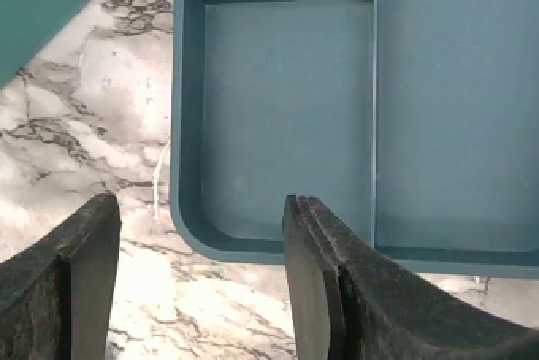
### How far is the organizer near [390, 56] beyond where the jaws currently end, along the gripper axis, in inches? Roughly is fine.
~4in.

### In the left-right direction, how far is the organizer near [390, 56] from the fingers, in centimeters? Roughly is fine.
7cm right.

